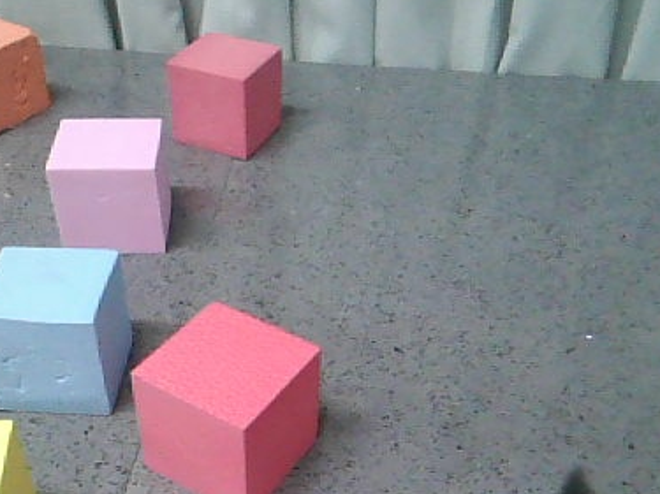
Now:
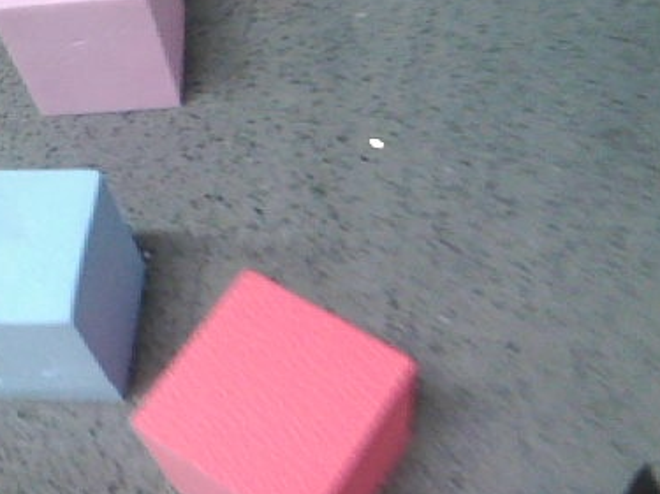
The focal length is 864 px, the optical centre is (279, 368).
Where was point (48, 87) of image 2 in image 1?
[74, 229]
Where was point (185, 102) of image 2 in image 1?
[168, 251]
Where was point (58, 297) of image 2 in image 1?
[87, 310]
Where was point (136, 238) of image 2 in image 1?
[128, 320]
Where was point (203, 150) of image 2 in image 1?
[179, 277]
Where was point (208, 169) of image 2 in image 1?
[182, 288]
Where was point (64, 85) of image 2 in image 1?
[86, 229]
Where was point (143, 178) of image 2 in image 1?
[135, 290]
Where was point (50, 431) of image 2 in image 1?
[53, 430]
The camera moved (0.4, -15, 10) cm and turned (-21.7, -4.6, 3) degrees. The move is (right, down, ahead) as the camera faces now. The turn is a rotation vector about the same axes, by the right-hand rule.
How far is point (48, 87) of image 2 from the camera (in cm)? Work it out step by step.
Same point in image 1: (74, 229)
Lens distortion: small
Corrected for the turn = (74, 229) rotated by (21.7, 4.6, -3) degrees = (105, -130)
Parallax in y = -130 - 87 = -217 px
Pixels from centre = -130 - 368 = -498 px
Depth = (focal length * move down - pixels from centre * move ahead) / parallax = (864 * (-15) - (-498) * 10) / (-217) = (-12960 - (-4980)) / (-217) = -7980 / (-217) = 36.8 cm
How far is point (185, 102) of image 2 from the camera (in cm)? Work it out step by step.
Same point in image 1: (168, 251)
Lens distortion: small
Corrected for the turn = (168, 251) rotated by (21.7, 4.6, -3) degrees = (212, -111)
Parallax in y = -111 - 102 = -213 px
Pixels from centre = -111 - 368 = -479 px
Depth = (focal length * move down - pixels from centre * move ahead) / parallax = (864 * (-15) - (-479) * 10) / (-213) = (-12960 - (-4790)) / (-213) = -8170 / (-213) = 38.4 cm
